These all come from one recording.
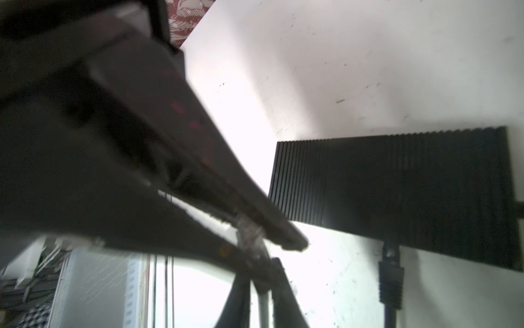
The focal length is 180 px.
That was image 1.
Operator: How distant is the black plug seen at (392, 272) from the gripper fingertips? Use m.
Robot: Distance from the claw tips to the black plug seen at (392, 272) is estimated at 0.083 m.
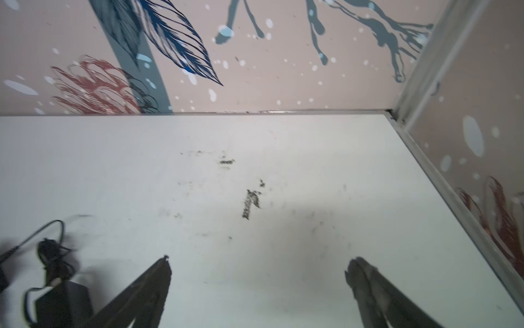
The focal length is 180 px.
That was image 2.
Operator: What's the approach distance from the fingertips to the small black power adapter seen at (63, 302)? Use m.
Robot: Ignoring sideways offset, the small black power adapter seen at (63, 302) is ahead of the fingertips along the gripper's pointing direction by 0.046 m.
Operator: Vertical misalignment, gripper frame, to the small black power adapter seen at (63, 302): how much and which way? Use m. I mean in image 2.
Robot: To line the gripper up with the small black power adapter seen at (63, 302) in its own frame, it must move 0.115 m down.
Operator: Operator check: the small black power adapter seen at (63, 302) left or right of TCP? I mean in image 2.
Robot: The lateral correction needed for the small black power adapter seen at (63, 302) is to the left.
